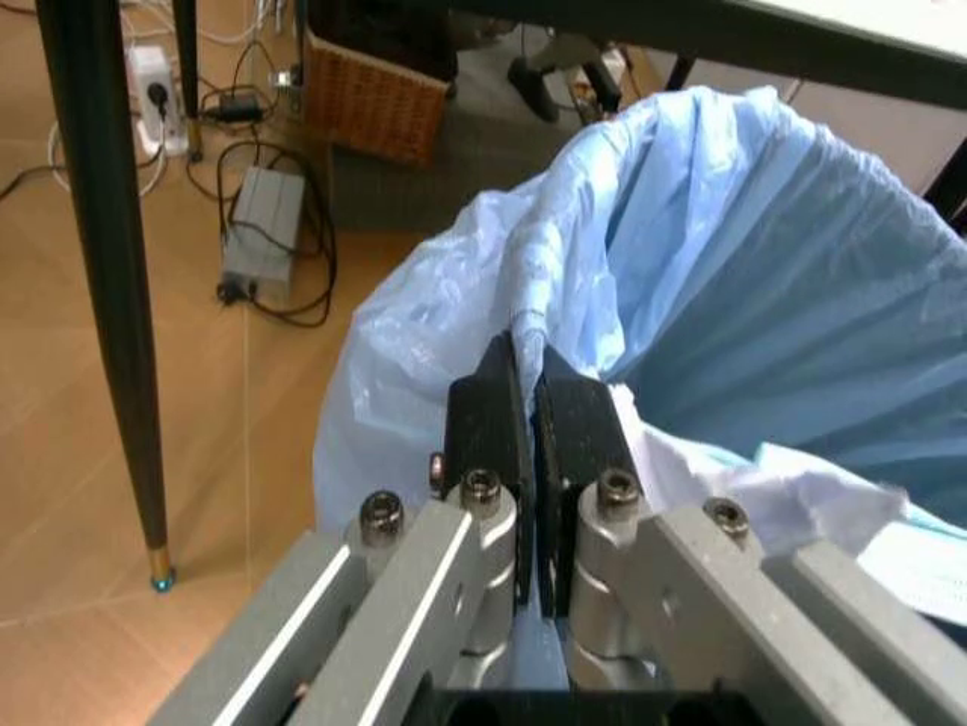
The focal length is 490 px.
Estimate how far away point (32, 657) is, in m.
0.678
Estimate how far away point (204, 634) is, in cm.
74.1
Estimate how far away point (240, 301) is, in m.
1.019
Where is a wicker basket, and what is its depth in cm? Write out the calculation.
Location: (373, 106)
Edge pixels: (306, 81), (435, 129)
Size in the image = √((435 − 306)² + (129 − 81)²) = 138 px
Physical size ≈ 28.5 cm
Depth = focal length × physical size ÷ size in the image = 490 × 28.5 ÷ 138 = 101.2 cm
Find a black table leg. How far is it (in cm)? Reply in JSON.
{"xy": [82, 37], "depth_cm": 32.6}
